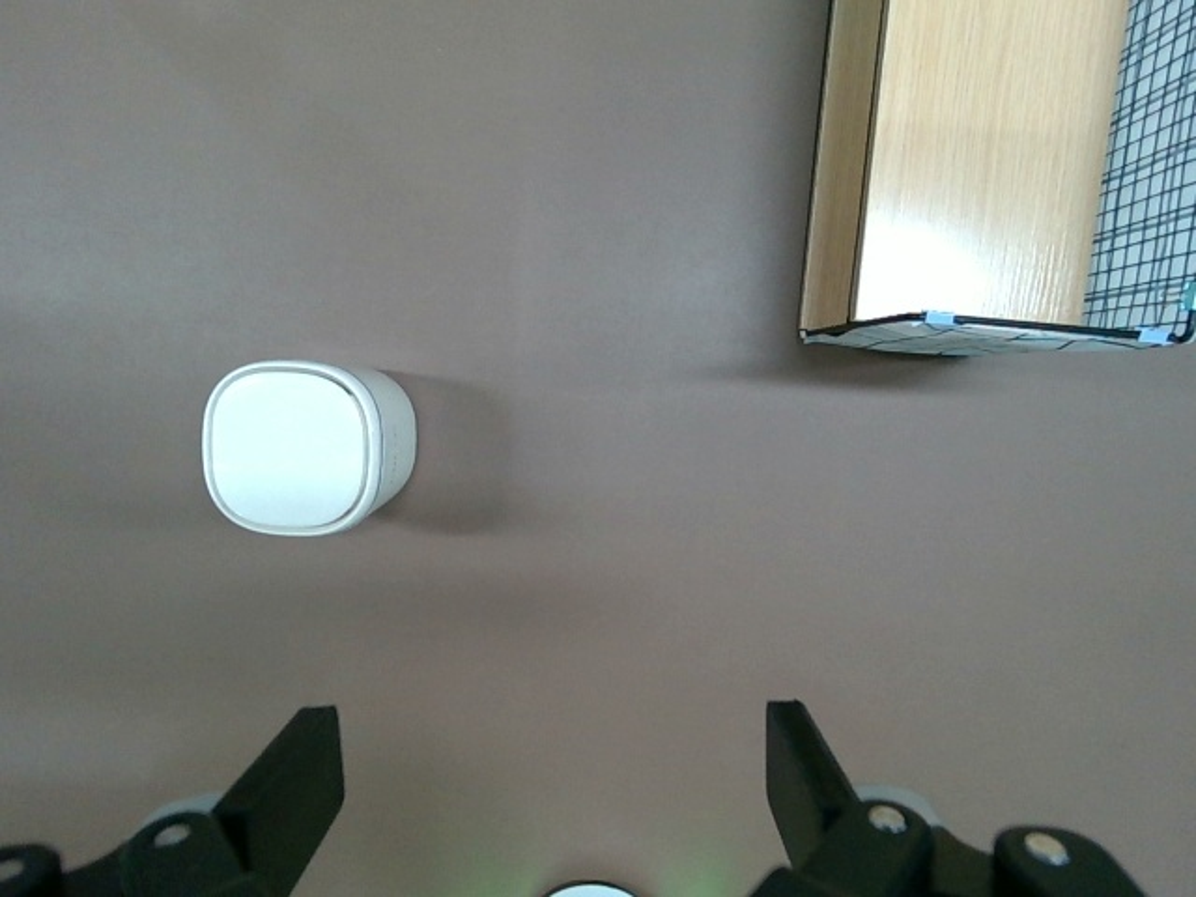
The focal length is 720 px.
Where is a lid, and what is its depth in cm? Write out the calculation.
Location: (288, 438)
Opposite edges: (206, 449), (369, 449)
Size in the image = 369 - 206 = 163 px
Real size: about 12.1 cm
Distance = focal length * real size / size in the image = 720 * 12.1 / 163 = 53.4 cm
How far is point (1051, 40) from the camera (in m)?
0.459
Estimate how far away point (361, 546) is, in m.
0.671
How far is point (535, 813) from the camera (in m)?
0.696
